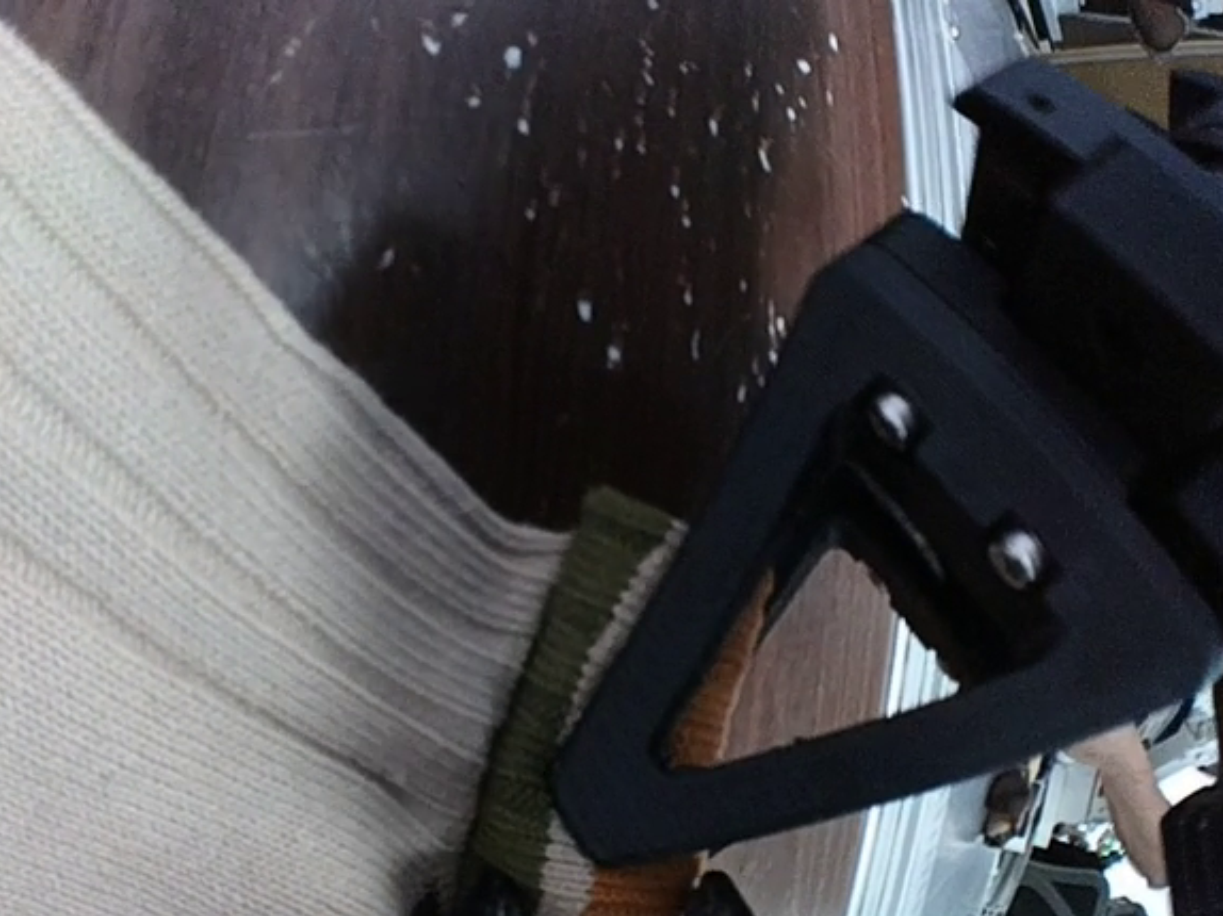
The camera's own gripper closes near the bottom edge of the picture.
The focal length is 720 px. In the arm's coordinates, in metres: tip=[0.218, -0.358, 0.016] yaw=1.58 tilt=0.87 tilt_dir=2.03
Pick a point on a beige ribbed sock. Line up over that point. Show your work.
Beige ribbed sock: pixel (216, 627)
Going straight down, the gripper lands at: (603, 904)
Error right in the picture ≈ -0.045 m
Error up in the picture ≈ 0.045 m
Picture right, in the arm's axes = (cos(yaw), sin(yaw)) = (cos(1.58), sin(1.58)) = (-0.009, 1.000)
Picture up, in the arm's axes = (-sin(yaw), cos(yaw)) = (-1.000, -0.009)
Move = error right * picture right + error up * picture up = -0.045 * (-0.009, 1.000) + 0.045 * (-1.000, -0.009) = (-0.045, -0.045) m
Target = tip + move = (0.218, -0.358) + (-0.045, -0.045) = (0.173, -0.403) m
Distance to move = sqrt((-0.045)^2 + (-0.045)^2) = 0.064 m
Lined up before moving (within 0.02 m)? 0.064 >= 0.02, so no
